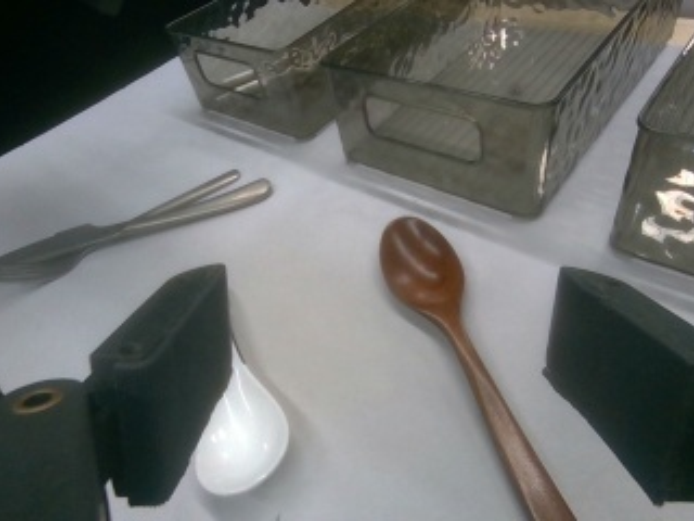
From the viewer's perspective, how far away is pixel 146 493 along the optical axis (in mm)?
69

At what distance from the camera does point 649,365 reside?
0.072 meters

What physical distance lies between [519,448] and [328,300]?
12.4 centimetres

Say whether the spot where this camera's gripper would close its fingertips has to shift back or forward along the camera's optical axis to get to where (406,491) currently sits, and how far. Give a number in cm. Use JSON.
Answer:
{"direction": "forward", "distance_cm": 8.0}

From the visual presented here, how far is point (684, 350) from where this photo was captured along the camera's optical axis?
0.067 meters

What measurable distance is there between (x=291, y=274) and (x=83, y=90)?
2.493 feet

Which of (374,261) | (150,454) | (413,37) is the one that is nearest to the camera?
(150,454)

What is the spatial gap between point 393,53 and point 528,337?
0.239 meters

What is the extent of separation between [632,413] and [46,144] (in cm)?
54.2

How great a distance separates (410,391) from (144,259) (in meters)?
0.207

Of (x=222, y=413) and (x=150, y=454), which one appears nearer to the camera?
(x=150, y=454)

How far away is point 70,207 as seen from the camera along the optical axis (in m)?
0.385

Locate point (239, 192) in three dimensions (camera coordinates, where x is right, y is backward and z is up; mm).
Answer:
(-78, -344, 50)

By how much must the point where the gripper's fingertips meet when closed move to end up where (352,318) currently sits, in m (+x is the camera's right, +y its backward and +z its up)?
(-0.006, -0.145, -0.025)

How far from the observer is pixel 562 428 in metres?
0.197

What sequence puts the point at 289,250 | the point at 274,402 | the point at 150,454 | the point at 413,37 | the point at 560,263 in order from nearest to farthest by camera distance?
the point at 150,454 → the point at 274,402 → the point at 560,263 → the point at 289,250 → the point at 413,37

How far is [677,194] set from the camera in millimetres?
209

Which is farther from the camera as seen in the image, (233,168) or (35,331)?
(233,168)

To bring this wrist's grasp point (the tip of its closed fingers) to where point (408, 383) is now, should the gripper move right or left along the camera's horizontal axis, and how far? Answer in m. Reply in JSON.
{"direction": "right", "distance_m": 0.021}

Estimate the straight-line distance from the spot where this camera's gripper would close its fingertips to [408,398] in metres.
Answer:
0.123

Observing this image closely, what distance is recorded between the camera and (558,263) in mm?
255

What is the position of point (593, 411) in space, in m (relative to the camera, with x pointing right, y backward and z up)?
(0.045, -0.086, -0.028)

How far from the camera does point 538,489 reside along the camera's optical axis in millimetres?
178

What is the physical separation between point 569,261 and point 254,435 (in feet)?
0.608

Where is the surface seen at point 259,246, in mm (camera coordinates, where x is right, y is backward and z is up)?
(-58, -310, 9)

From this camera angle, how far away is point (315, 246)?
0.984 ft

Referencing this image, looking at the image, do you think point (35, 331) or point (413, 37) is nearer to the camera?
point (35, 331)
